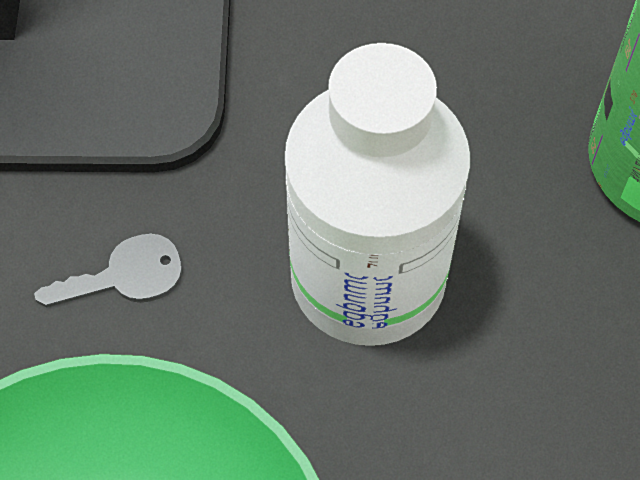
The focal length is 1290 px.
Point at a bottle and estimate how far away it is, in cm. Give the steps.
Position in the image: (374, 197)
Edge pixels: (286, 176), (460, 211)
Apparent size = √((460 − 286)² + (211 − 176)²) = 177 px
Actual size ≈ 5.5 cm
Depth = focal length × actual size / apparent size = 1290 × 5.5 / 177 = 40.1 cm
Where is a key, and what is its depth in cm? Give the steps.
Position in the image: (124, 274)
Edge pixels: (39, 303), (178, 257)
Apparent size = √((178 − 39)² + (303 − 257)²) = 146 px
Actual size ≈ 5.2 cm
Depth = focal length × actual size / apparent size = 1290 × 5.2 / 146 = 45.9 cm
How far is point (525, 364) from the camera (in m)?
0.449
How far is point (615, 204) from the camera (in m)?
0.471
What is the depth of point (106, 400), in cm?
41.1
